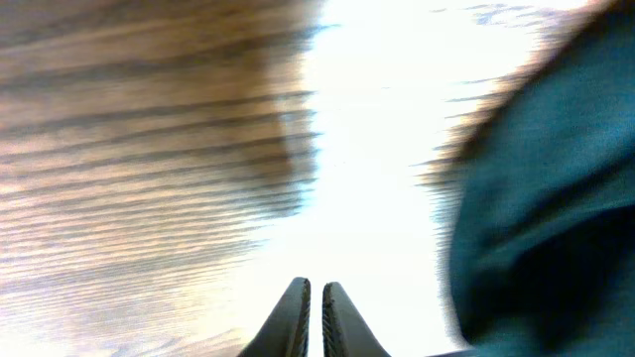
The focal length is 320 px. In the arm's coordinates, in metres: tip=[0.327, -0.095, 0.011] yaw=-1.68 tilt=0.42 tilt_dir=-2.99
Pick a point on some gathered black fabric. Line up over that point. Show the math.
Gathered black fabric: at (543, 253)
Spot straight below the gripper: (308, 230)
Gap right in the image ≈ 0.086 m
Gap up in the image ≈ -0.011 m
Image right, in the arm's axes = (cos(yaw), sin(yaw)) = (cos(-1.68), sin(-1.68)) = (-0.109, -0.994)
Image up, in the arm's axes = (-sin(yaw), cos(yaw)) = (0.994, -0.109)
Move = gap right * image right + gap up * image up = 0.086 * (-0.109, -0.994) + (-0.011) * (0.994, -0.109) = (-0.020, -0.084) m
New position = tip + move = (0.327, -0.095) + (-0.020, -0.084) = (0.307, -0.179) m
Length of the move = sqrt((-0.020)^2 + (-0.084)^2) = 0.086 m
Lined up before the move (within 0.02 m)? 0.086 >= 0.02, so no
